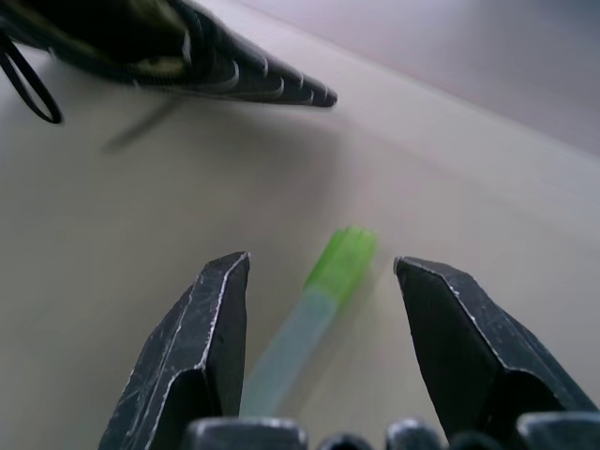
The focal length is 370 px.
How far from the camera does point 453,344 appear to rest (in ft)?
0.229

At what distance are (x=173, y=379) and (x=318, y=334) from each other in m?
0.091

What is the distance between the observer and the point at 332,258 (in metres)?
0.157

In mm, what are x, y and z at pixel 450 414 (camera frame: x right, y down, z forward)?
(30, 37, 70)

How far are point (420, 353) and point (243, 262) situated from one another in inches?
1.82

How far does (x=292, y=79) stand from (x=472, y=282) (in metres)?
0.136

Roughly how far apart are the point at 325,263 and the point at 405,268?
62mm

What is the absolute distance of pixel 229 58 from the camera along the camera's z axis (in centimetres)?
15.9

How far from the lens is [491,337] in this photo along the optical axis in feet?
0.205

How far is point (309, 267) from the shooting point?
0.157m

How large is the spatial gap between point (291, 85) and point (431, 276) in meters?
0.129

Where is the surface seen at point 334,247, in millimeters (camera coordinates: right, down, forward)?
(17, 10, 161)

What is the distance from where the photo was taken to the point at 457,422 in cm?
6.8

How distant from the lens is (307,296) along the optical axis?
149mm

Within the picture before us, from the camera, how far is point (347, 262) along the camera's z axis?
155mm

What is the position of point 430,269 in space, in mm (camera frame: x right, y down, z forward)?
(30, 10, 83)

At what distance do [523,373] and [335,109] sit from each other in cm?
18.1

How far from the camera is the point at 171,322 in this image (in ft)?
0.217
